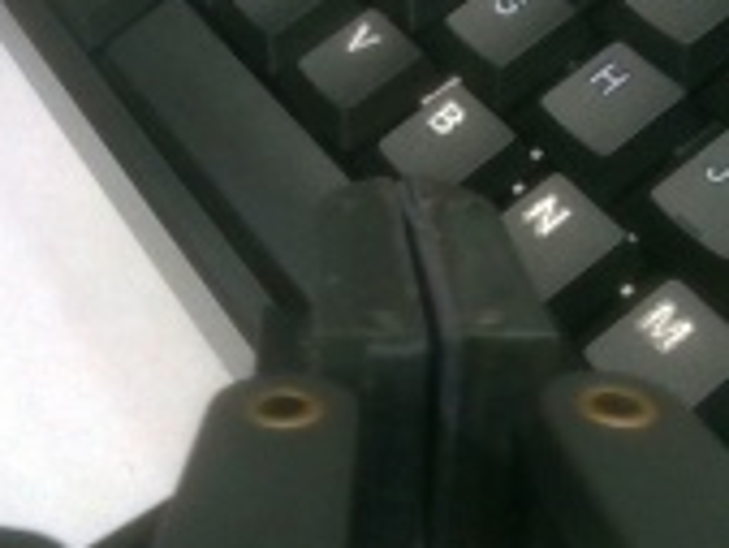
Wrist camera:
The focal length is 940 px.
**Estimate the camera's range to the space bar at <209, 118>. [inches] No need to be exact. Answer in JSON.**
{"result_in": 5}

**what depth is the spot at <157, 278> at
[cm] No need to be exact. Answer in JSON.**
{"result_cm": 14}

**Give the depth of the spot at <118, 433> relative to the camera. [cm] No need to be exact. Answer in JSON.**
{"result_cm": 13}

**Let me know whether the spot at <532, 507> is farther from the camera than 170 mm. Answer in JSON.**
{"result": false}

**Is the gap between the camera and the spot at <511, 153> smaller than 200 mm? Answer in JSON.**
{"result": true}

